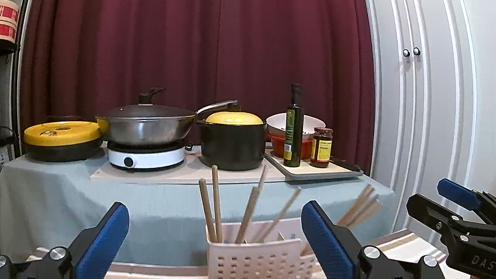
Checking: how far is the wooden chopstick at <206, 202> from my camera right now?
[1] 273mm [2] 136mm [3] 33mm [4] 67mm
1
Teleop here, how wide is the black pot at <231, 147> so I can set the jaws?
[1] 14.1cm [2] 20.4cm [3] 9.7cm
1
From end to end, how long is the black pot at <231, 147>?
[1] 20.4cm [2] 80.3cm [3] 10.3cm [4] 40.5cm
1
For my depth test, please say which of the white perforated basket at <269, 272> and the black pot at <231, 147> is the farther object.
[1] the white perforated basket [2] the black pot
2
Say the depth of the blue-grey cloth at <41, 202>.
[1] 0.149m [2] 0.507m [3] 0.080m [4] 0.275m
2
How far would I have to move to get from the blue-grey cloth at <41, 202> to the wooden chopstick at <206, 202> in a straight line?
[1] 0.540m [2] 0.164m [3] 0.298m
1
